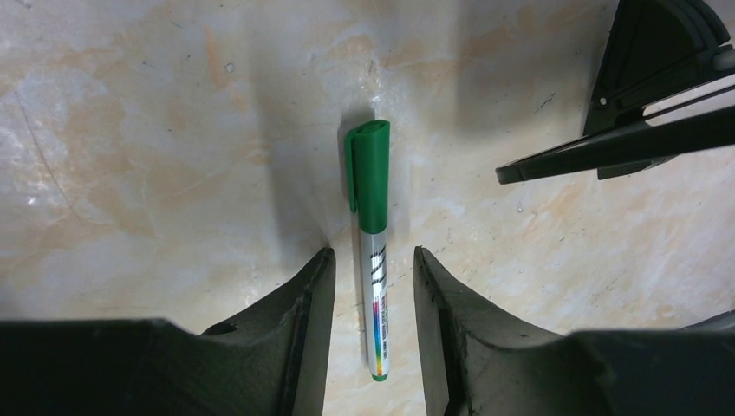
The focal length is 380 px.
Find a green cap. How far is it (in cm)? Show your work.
Pixel: (368, 138)
Endpoints: (347, 177), (387, 177)
Size in pixels = 387 - 347 = 40 px
True size ≈ 1.4 cm
Depth = focal length * true size / size in pixels = 380 * 1.4 / 40 = 13.3 cm
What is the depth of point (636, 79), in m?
0.135
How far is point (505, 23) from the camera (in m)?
0.129
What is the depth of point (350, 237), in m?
0.153
